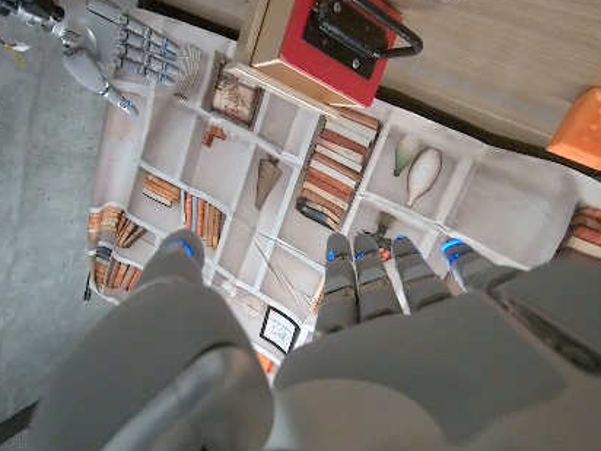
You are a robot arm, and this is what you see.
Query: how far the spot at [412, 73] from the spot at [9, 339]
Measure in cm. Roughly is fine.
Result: roughly 151 cm
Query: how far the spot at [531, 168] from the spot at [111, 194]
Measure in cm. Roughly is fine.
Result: roughly 114 cm
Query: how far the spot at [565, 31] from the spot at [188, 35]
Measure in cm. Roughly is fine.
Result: roughly 88 cm
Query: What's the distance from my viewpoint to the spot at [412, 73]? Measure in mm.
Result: roughly 534 mm
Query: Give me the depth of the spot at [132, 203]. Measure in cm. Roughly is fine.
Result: roughly 103 cm
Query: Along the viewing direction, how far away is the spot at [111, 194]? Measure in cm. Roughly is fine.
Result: roughly 104 cm
